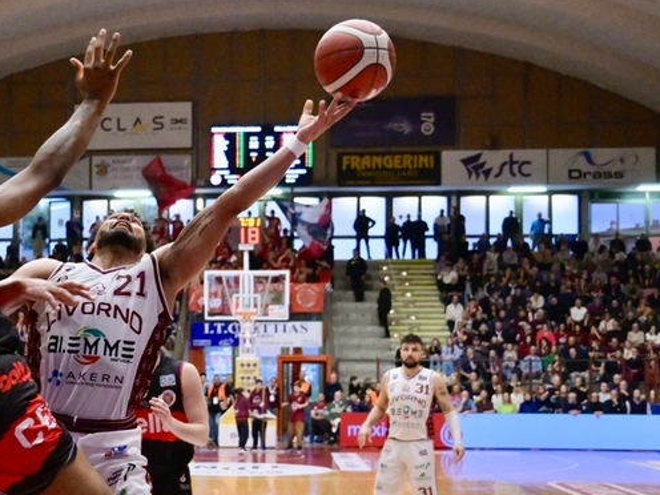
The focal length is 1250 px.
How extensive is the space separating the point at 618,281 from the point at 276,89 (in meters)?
11.5

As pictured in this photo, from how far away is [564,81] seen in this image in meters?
39.4

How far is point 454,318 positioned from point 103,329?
1161 inches

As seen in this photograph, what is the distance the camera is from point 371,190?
39088 millimetres

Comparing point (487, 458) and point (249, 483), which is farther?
point (487, 458)

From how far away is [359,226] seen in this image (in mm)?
38588

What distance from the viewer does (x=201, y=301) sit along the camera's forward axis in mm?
29344

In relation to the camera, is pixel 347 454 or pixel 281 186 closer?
pixel 347 454

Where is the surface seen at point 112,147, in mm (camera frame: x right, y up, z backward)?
(-6670, 3105, -38012)

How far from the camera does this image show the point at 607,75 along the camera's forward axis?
38.1 metres

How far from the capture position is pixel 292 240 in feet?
121

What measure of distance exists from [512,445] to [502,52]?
15846 mm

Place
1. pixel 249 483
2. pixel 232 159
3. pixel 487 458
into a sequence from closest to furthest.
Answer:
pixel 249 483 → pixel 487 458 → pixel 232 159

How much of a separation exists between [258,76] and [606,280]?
38.9 feet

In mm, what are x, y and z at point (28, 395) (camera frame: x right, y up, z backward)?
(-929, -457, -3761)

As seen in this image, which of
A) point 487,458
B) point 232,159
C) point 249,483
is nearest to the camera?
point 249,483

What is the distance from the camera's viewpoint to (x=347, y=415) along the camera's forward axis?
27.0m

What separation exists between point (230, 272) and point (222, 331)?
3.94 m

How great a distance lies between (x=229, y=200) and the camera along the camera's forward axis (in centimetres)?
443

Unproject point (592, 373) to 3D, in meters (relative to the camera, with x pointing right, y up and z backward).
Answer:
(5.63, -2.75, -27.96)

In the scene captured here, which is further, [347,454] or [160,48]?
[160,48]

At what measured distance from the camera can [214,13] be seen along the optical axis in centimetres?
3631

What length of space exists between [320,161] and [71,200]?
8019 mm
